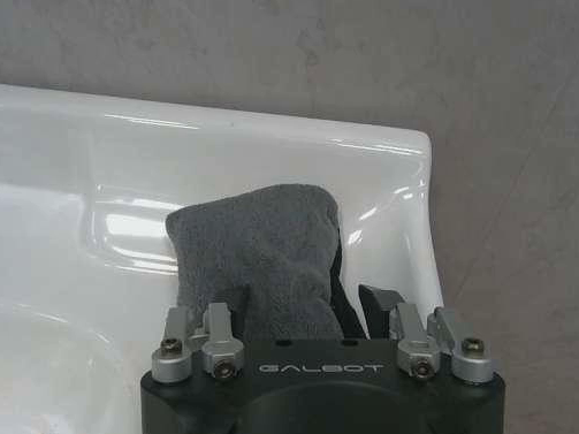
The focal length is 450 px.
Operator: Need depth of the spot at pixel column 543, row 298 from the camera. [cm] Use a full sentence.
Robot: The distance between the lens and the spot at pixel column 543, row 298 is 41.5 cm.
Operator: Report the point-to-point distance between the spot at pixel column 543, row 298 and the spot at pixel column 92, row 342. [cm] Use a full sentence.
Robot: The distance separating the spot at pixel column 543, row 298 and the spot at pixel column 92, row 342 is roughly 38.1 cm.
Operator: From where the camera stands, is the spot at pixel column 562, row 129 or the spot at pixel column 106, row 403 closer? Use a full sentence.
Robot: Looking at the spot at pixel column 562, row 129 and the spot at pixel column 106, row 403, what sits nearer the lens is the spot at pixel column 106, row 403.
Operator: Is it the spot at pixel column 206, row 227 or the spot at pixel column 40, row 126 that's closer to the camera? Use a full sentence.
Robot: Comparing how far the spot at pixel column 206, row 227 and the spot at pixel column 40, row 126 are from the camera, the nearer is the spot at pixel column 206, row 227.
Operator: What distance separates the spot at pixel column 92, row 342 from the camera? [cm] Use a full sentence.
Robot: From where the picture was taken, the spot at pixel column 92, row 342 is about 24.9 cm away.
